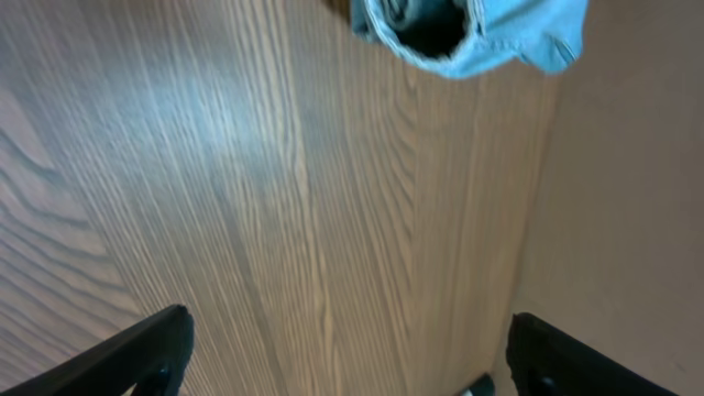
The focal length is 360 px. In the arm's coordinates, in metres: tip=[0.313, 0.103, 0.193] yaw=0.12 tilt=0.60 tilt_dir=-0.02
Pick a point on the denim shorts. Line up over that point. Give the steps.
Denim shorts: at (524, 23)
Where the gripper would land: (184, 121)
Error right in the picture ≈ 0.268 m
Error up in the picture ≈ 0.055 m
Picture right, in the arm's axes = (cos(yaw), sin(yaw)) = (cos(0.12), sin(0.12)) = (0.993, 0.120)
Picture up, in the arm's axes = (-sin(yaw), cos(yaw)) = (-0.120, 0.993)
Move = error right × picture right + error up × picture up = 0.268 × (0.993, 0.120) + 0.055 × (-0.120, 0.993) = (0.260, 0.087) m
Target = tip + move = (0.313, 0.103) + (0.260, 0.087) = (0.573, 0.190) m
Distance to move = √(0.260² + 0.087²) = 0.274 m
Already lined up (within 0.02 m)? 0.274 ≥ 0.02, so no
